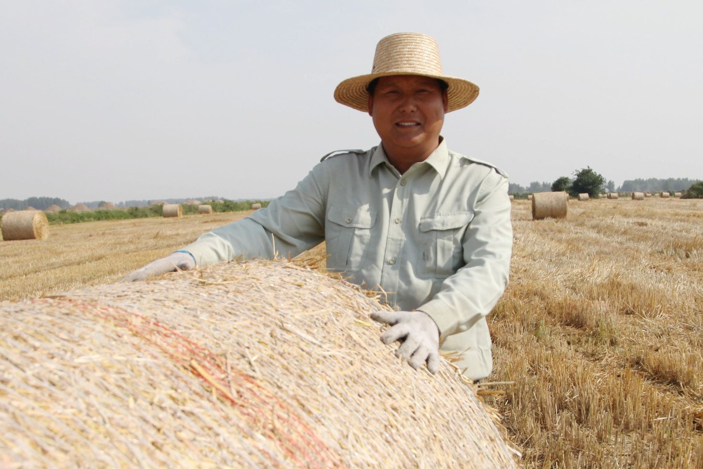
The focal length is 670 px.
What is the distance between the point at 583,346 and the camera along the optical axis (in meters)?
6.24

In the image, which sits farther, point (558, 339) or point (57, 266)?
point (57, 266)

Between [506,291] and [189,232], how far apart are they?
1559 centimetres

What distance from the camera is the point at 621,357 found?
5865 mm

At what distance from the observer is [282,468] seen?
1542 mm

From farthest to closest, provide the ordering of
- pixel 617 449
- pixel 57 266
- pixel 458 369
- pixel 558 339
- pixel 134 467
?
pixel 57 266
pixel 558 339
pixel 617 449
pixel 458 369
pixel 134 467

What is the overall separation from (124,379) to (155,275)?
1169mm

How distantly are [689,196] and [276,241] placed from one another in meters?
56.1

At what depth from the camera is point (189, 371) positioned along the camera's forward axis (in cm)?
166

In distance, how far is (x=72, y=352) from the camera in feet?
5.14

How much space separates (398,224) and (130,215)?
42808 mm

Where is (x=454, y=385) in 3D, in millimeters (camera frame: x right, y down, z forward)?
(377, 557, 2407)

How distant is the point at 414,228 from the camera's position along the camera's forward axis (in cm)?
328

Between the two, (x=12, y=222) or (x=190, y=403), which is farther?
(x=12, y=222)

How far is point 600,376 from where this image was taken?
508 cm

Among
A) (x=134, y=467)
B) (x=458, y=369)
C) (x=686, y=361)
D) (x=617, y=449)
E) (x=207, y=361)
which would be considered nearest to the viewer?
(x=134, y=467)

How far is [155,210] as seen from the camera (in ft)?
147

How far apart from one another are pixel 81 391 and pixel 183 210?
150 feet

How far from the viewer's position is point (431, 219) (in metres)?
3.25

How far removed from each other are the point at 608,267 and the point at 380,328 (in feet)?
29.0

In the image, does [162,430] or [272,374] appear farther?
[272,374]

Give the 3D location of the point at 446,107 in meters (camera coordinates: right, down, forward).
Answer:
(0.50, -0.65, 3.62)

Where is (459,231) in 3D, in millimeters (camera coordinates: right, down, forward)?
(511, -4, 3190)
